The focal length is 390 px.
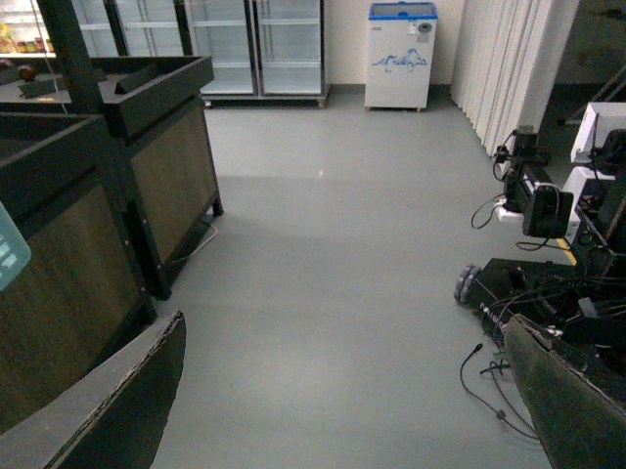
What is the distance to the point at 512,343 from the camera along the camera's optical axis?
9.8 cm

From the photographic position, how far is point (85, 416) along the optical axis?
0.06 meters

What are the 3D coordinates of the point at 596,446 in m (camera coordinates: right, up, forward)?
(0.053, -0.039, 0.073)

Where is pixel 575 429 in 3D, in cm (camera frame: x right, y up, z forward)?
(5.3, -3.8, 7.7)

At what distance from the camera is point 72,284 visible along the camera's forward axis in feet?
3.16

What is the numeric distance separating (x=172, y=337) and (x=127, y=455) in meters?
0.03

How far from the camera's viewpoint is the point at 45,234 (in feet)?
2.90

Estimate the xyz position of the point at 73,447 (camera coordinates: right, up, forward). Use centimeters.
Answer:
(-3.7, -3.3, 6.0)

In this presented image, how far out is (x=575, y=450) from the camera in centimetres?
7.8

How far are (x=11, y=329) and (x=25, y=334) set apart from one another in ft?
0.12

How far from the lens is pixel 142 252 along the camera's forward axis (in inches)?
49.22

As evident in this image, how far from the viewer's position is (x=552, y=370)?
0.08 m

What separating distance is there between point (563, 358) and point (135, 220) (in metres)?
1.28

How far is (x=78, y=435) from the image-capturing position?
61 millimetres

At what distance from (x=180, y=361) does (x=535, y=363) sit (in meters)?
0.08

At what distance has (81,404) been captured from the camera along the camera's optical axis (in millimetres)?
67
